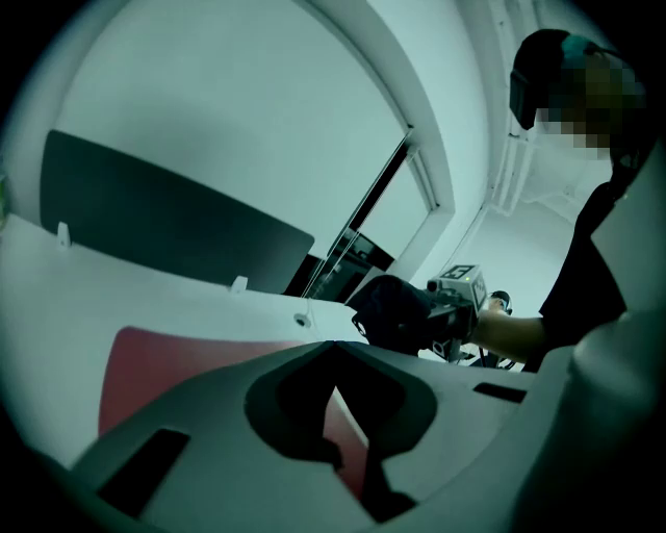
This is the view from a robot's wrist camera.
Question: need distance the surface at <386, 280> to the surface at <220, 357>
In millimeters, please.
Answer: 331 mm or so.

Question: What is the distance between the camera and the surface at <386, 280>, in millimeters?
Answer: Depth: 205 mm.

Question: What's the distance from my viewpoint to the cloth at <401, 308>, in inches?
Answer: Depth: 7.4 in.

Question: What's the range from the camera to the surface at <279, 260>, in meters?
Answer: It's roughly 0.444 m from the lens.

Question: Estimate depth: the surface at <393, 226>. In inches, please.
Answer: About 40.4 in from the camera.

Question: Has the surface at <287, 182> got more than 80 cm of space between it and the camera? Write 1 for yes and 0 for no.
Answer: 0

